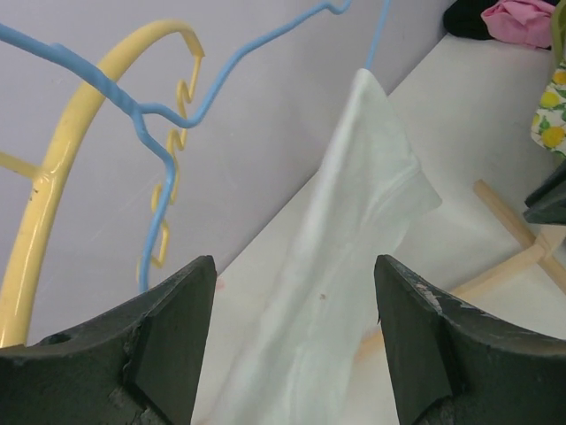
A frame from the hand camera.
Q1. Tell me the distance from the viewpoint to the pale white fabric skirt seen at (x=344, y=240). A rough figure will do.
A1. 29 cm

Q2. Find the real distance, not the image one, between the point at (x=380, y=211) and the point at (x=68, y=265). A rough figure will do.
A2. 39 cm

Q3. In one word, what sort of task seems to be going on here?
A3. Hanging

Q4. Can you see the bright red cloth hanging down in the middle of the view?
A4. No, that cloth is white.

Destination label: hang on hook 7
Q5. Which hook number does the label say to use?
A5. The label says to use hook 7.

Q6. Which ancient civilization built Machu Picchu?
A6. Machu Picchu was built by the Inca civilization.

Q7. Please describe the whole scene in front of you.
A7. A piece of pale cloth is in the middle of the view, near a blue and yellow rack on the left. Two dark gripper fingers reach in from the bottom, and wooden bars lie on the white surface to the right. Some black, pink and patterned items are in the top right corner.

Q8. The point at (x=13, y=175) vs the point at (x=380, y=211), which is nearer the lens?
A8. The point at (x=380, y=211)

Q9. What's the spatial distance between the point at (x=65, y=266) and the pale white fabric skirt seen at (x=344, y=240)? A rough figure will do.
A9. 37 cm

